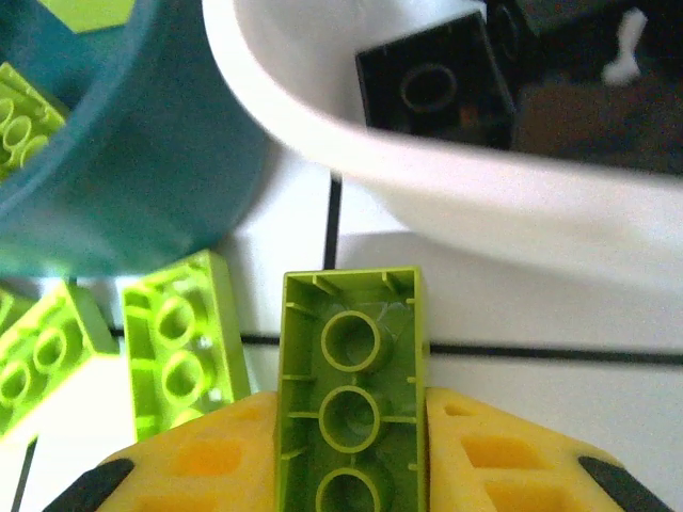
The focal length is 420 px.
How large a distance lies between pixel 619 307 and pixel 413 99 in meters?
0.068

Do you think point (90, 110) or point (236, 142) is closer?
point (90, 110)

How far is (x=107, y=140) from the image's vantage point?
0.242 ft

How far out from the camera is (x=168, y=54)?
0.079 metres

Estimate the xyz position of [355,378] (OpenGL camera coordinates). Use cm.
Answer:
(0.3, -2.5, -9.1)

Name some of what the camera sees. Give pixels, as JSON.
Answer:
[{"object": "upside-down lime lego", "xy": [351, 363]}]

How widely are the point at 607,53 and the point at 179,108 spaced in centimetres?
9.3

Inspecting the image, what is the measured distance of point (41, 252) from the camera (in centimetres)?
9.4

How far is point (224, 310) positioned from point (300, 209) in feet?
0.125

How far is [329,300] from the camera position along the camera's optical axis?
104 mm

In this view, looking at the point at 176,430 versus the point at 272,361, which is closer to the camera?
the point at 176,430

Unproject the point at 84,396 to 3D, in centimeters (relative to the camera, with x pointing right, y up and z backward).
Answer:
(-8.4, -4.4, -13.7)

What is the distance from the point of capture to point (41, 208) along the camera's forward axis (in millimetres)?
75

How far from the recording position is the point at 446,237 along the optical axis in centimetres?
10.7

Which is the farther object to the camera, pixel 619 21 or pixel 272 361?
pixel 272 361

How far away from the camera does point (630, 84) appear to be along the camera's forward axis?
75 millimetres

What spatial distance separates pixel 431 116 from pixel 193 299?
3.15 inches

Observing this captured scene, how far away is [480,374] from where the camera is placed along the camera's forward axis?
0.101 meters
